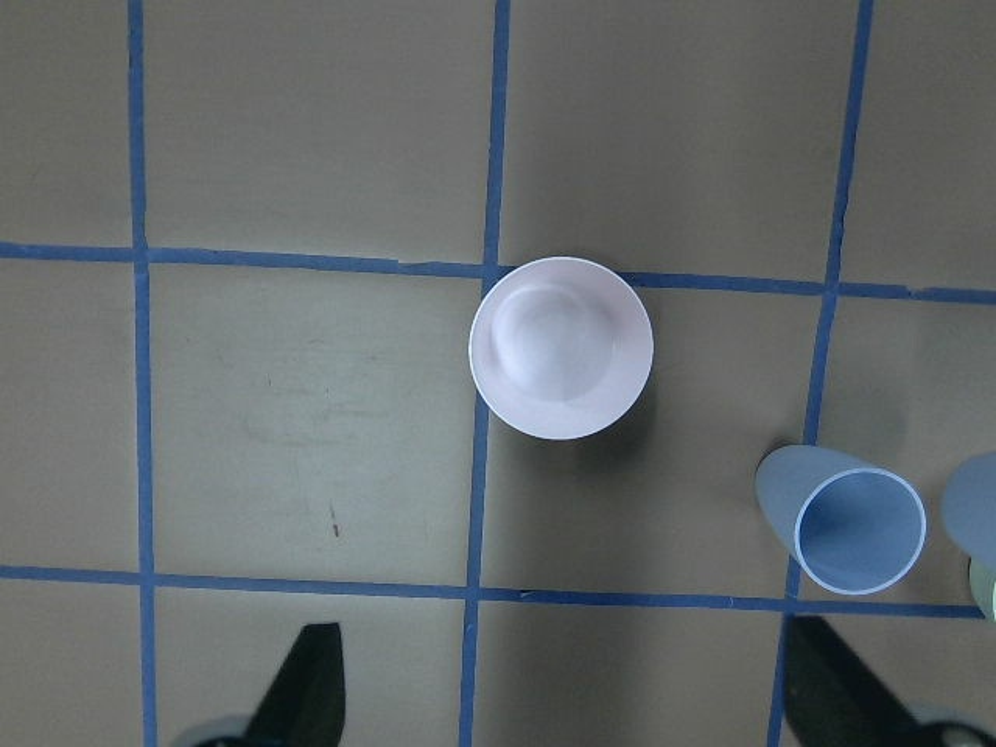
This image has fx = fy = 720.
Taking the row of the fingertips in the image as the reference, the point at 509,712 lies below it.
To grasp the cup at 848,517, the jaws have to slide right.
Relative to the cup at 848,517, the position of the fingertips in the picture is lower.
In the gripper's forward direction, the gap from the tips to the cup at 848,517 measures 12 inches.
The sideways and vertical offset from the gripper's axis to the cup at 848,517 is 9 inches right and 3 inches down.
